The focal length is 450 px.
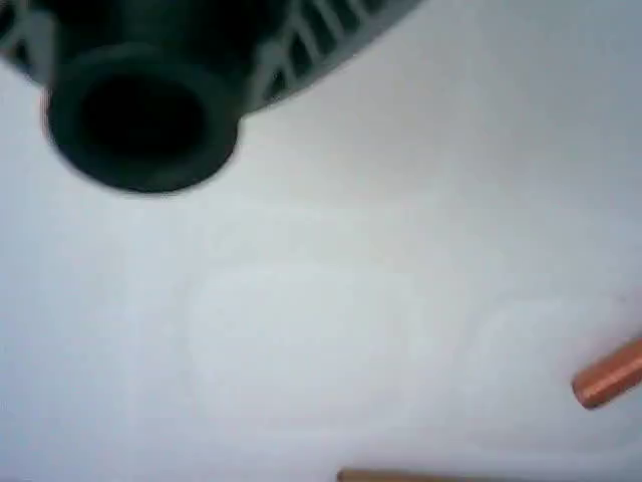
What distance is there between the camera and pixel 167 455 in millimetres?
169

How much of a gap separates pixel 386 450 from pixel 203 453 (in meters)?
0.07

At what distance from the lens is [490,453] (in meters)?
0.17

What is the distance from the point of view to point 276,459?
0.17 metres

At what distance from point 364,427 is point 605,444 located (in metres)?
0.09

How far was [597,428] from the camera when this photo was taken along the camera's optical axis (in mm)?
165

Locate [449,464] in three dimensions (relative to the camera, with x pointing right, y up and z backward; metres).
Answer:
(0.050, -0.085, -0.170)

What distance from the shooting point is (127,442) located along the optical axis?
0.557 ft

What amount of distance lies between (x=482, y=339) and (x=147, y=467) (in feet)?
0.43

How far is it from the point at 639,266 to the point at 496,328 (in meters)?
0.05

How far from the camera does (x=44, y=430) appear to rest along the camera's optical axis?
0.552 ft

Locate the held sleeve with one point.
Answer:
(141, 125)

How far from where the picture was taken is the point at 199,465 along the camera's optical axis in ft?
0.56

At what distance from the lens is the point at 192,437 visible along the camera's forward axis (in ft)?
0.56

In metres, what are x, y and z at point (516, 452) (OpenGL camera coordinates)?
(0.074, -0.080, -0.168)
